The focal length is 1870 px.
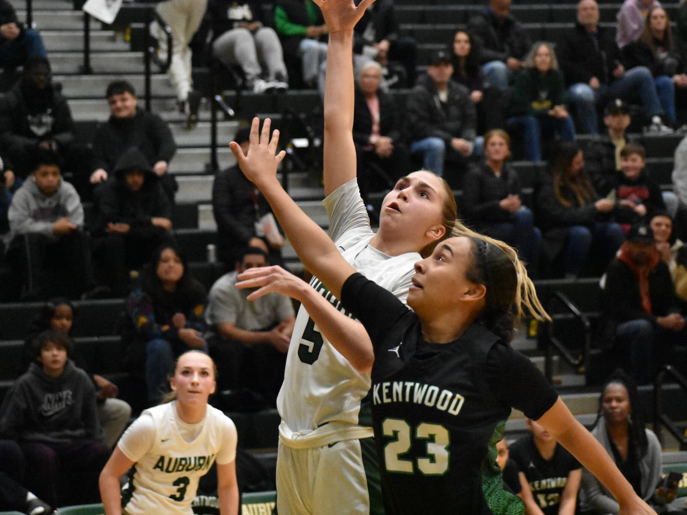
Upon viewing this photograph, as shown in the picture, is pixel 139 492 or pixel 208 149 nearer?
pixel 139 492

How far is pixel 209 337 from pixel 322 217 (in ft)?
12.1

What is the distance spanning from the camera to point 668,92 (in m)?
19.2

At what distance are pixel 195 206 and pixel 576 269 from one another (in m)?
3.30

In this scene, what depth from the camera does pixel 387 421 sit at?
4526mm

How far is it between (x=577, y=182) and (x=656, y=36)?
14.0 ft

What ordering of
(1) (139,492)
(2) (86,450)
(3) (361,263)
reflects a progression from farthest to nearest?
(2) (86,450)
(1) (139,492)
(3) (361,263)

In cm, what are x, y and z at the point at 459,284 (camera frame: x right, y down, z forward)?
(29, 7, 460)

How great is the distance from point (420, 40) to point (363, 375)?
15689 millimetres

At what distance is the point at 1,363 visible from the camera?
523 inches

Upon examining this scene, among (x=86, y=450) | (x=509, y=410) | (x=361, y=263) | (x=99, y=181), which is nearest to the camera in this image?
(x=509, y=410)

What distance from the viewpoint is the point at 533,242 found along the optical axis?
1538 centimetres

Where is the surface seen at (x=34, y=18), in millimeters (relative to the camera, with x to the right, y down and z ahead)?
(-3119, -2419, 18881)

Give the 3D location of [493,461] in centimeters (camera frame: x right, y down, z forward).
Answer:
(38, 52, 472)

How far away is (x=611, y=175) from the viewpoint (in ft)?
55.3

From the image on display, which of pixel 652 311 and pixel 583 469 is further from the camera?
pixel 652 311

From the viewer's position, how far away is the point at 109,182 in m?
14.3

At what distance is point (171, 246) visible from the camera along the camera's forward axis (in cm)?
1320

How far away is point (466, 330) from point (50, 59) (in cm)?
1389

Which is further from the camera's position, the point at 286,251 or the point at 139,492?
the point at 286,251

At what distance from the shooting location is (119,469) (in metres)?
8.74

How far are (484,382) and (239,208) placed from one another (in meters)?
10.2

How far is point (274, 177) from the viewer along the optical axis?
4805 mm
